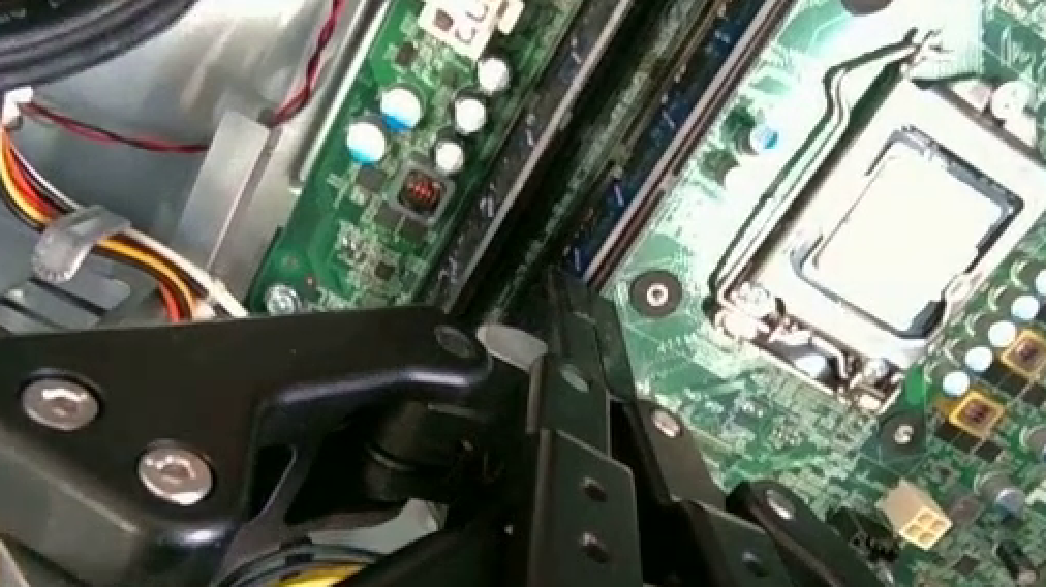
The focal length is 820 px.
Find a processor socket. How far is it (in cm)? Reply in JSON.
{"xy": [927, 195], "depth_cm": 17.4}
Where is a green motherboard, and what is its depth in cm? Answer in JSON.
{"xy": [894, 286], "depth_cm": 18.2}
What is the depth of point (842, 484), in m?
0.213
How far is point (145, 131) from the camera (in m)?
0.184
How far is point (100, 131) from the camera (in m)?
0.181
